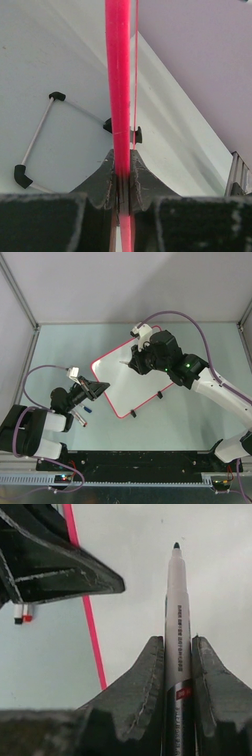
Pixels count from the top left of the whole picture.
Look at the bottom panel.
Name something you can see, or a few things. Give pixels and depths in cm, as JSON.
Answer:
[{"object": "grey marker", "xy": [178, 616], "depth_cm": 14.2}]

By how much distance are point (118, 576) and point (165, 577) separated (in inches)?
1.43

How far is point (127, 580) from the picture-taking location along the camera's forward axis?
292 mm

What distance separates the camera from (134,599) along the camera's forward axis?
0.992ft

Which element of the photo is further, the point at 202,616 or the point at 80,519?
the point at 202,616

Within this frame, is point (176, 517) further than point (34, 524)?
No

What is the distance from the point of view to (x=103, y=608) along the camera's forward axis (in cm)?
32.0

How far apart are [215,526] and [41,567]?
0.13 m

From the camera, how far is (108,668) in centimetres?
37.0

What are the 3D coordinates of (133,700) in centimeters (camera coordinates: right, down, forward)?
(0.2, 1.6, 8.8)

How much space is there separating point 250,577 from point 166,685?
6.38 inches

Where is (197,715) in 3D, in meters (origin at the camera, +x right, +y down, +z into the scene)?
(0.020, 0.023, 0.102)

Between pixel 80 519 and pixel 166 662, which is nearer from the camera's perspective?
pixel 166 662

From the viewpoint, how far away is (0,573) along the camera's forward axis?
294 millimetres

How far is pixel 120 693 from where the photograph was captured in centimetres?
9.3

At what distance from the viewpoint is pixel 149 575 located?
0.28 metres

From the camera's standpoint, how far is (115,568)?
0.943 ft

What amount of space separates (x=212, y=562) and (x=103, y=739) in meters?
0.23
